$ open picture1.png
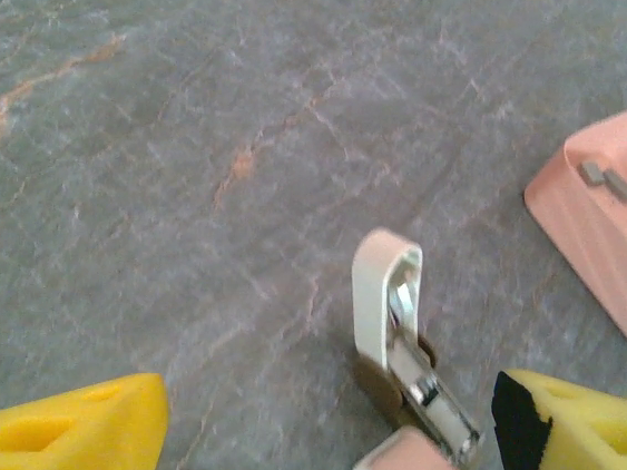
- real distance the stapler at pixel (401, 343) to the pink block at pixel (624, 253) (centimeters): 13.9
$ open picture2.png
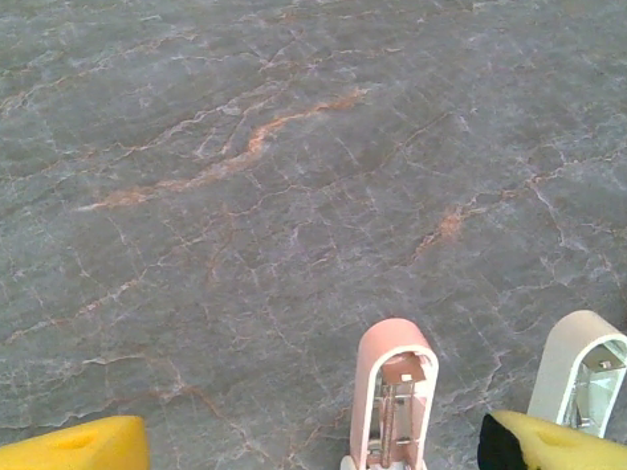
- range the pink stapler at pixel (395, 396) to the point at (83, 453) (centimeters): 10.7
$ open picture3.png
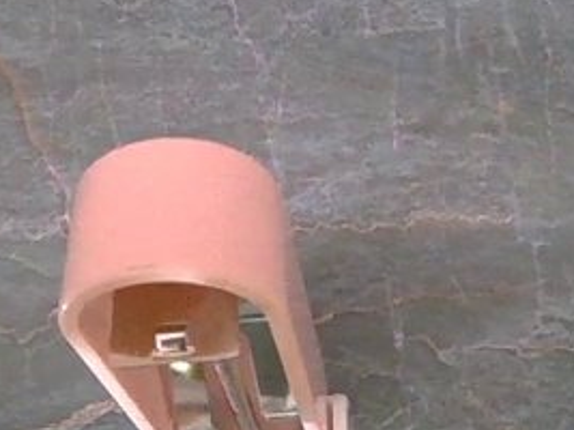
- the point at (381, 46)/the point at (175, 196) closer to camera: point at (175, 196)
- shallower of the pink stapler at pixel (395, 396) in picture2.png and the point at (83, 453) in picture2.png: point at (83, 453) in picture2.png
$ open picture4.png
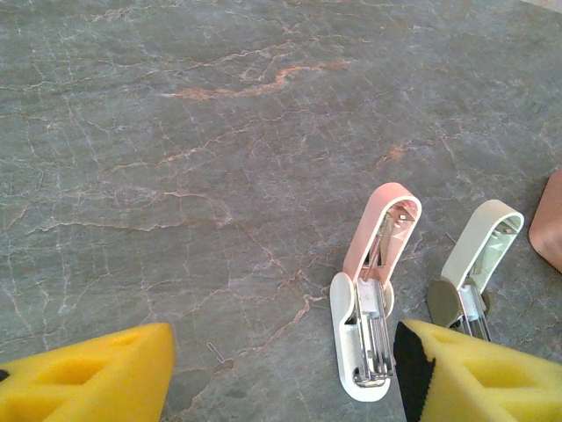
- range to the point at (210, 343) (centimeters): 17.4
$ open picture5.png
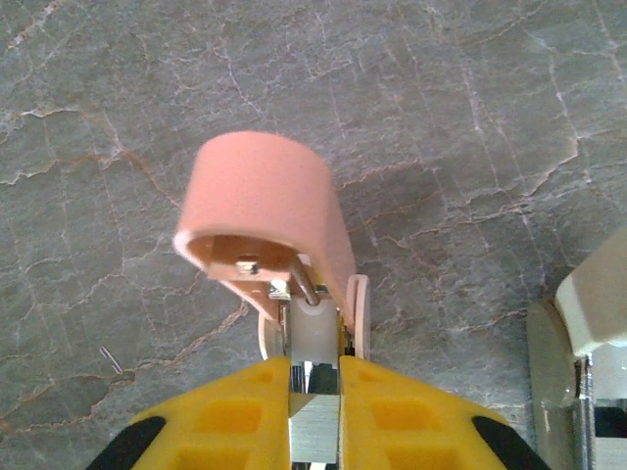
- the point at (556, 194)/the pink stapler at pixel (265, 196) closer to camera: pink stapler at pixel (265, 196)
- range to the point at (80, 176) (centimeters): 13.4
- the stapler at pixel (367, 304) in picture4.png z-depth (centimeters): 18.9
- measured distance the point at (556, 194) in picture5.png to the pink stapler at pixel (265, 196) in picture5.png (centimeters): 9.0
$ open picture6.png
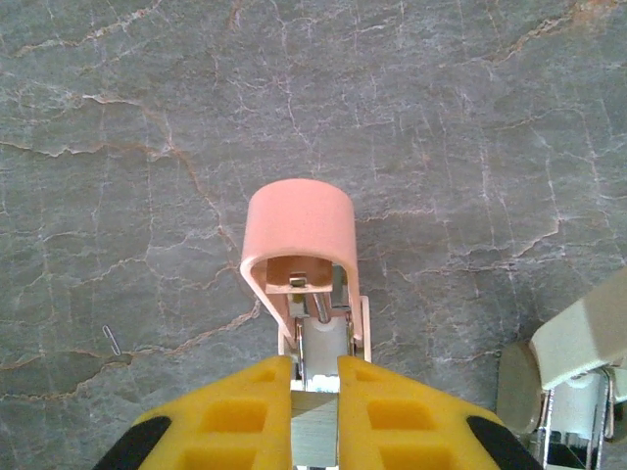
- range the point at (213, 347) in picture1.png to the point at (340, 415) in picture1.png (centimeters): 6.0
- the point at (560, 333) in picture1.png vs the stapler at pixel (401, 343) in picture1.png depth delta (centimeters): 5.3
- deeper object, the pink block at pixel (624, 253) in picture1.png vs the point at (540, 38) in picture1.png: point at (540, 38) in picture1.png
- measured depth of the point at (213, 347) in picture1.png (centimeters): 18.3
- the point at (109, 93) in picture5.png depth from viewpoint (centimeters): 12.8
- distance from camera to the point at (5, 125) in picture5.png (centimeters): 13.8
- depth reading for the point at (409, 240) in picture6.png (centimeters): 13.3
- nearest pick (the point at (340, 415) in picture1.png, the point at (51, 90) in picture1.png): point at (340, 415) in picture1.png
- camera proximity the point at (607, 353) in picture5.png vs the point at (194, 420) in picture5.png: point at (194, 420) in picture5.png
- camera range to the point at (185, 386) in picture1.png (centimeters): 17.4
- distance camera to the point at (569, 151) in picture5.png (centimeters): 10.2
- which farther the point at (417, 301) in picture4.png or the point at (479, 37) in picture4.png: point at (479, 37) in picture4.png
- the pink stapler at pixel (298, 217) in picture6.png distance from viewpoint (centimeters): 6.9
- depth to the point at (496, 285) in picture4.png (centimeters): 25.0
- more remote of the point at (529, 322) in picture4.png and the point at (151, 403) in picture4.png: point at (529, 322) in picture4.png
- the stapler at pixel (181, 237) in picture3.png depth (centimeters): 7.4
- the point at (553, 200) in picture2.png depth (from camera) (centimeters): 29.4
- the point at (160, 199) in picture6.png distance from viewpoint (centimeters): 14.3
